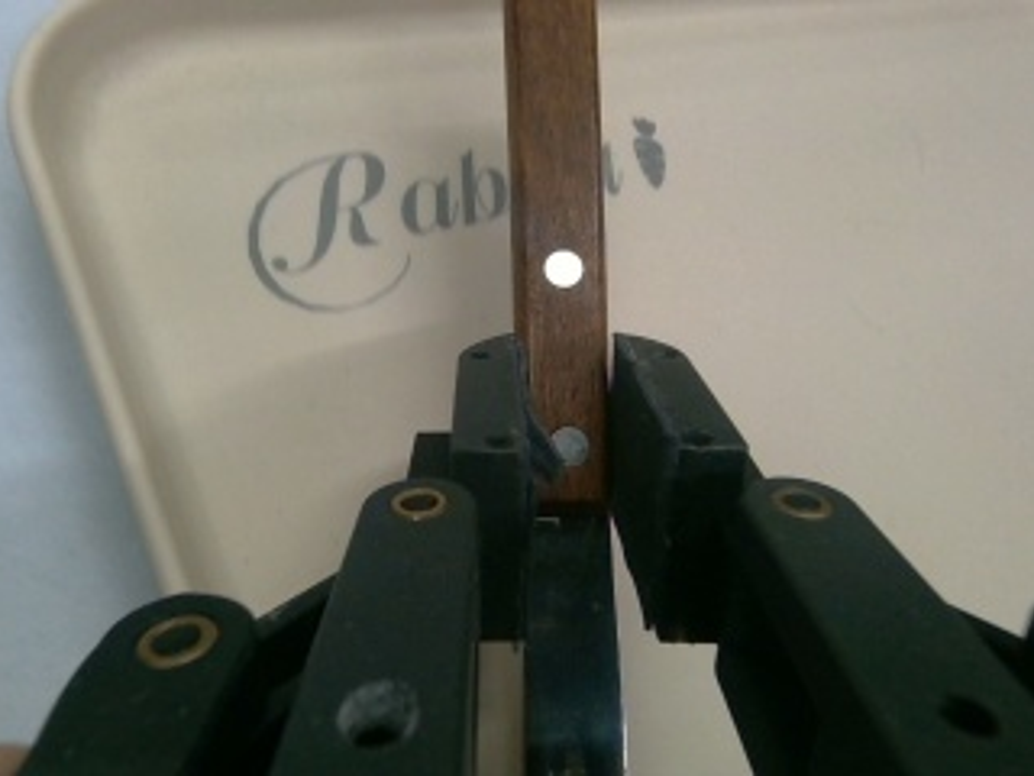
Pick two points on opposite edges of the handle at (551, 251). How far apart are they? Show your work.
Real size ≈ 1.3 cm
Edges: (511, 253), (602, 250)
Size in pixels = √((602 - 511)² + (253 - 250)²) = 91 px
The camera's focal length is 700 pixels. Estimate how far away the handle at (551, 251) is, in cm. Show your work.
Depth = focal length × real size / size in pixels = 700 × 1.3 / 91 = 10.0 cm
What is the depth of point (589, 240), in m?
0.100
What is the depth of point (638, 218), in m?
0.158
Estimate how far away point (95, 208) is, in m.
0.115
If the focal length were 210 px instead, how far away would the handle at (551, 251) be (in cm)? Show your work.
Depth = focal length × real size / size in pixels = 210 × 1.3 / 91 = 3.0 cm
